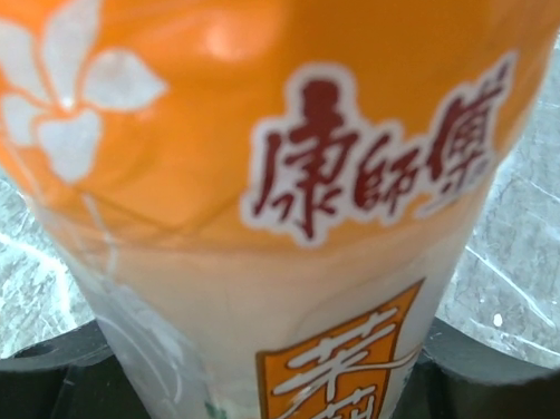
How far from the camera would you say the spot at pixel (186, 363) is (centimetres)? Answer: I'd estimate 6.6 centimetres.
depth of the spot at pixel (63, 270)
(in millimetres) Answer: About 356 millimetres from the camera.
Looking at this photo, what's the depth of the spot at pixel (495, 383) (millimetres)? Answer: About 45 millimetres from the camera.
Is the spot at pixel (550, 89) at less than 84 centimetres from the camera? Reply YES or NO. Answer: YES
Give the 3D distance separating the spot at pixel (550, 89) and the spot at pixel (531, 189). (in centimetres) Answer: 11.0 centimetres or so.
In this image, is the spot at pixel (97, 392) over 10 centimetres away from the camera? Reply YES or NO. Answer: NO
